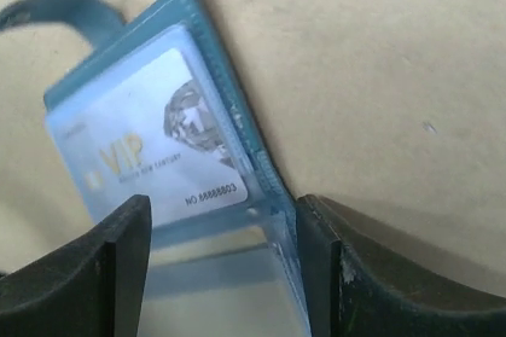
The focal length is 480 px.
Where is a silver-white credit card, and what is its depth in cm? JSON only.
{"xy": [147, 135], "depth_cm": 17.5}
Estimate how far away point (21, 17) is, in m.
0.192
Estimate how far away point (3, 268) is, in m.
0.313
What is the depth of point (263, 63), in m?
0.146
